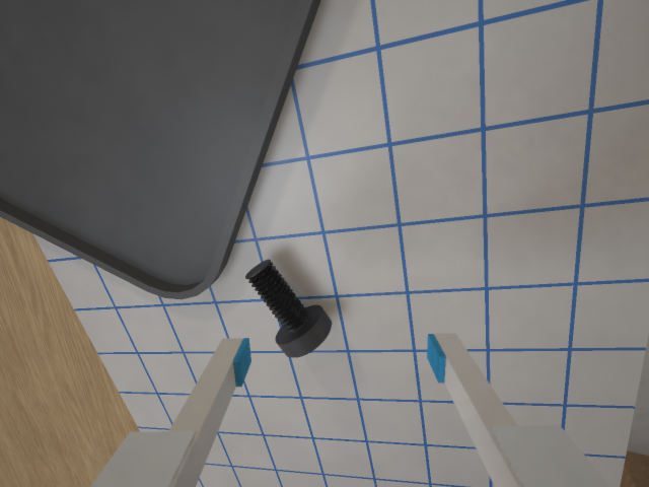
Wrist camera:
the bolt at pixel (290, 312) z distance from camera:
22.5 centimetres.
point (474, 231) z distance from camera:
20.4 centimetres.
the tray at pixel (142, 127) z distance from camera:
21.8 centimetres.
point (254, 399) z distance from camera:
30.4 centimetres.
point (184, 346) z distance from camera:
29.5 centimetres.
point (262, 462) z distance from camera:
33.8 centimetres.
